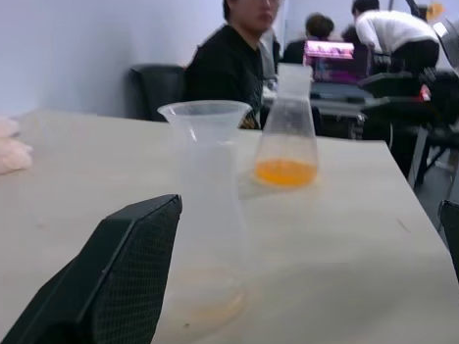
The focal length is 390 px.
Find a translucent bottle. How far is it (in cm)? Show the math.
Location: (286, 160)
Endpoints: (286, 64), (286, 186)
Span in the image = 186 − 64 = 122 px
Actual span ≈ 15.9 cm
Distance from the camera = focal length × actual span ÷ span in the image = 390 × 15.9 ÷ 122 = 50.8 cm
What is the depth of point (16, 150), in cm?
53.9
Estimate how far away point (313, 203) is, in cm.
47.4
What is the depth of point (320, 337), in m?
0.263
